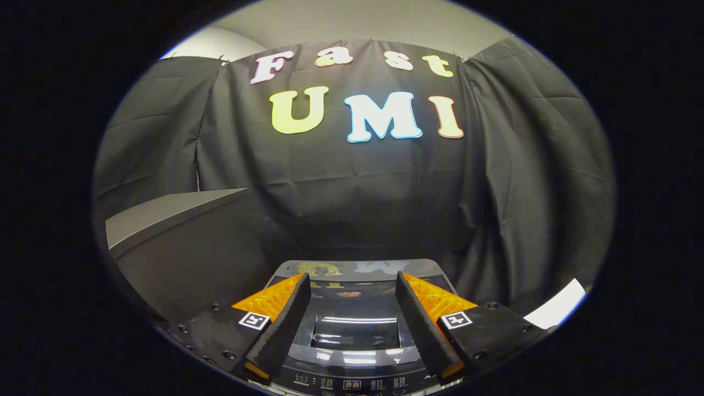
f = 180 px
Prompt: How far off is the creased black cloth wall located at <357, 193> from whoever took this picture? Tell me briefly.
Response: Looks like 843mm.

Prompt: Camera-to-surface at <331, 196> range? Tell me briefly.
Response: The surface at <331, 196> sits about 849mm away.

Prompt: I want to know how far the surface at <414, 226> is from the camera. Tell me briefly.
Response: Roughly 885mm.

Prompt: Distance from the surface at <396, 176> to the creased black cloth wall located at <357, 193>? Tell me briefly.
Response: About 203mm apart.

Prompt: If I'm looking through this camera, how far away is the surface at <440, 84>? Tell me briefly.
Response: About 733mm from the camera.

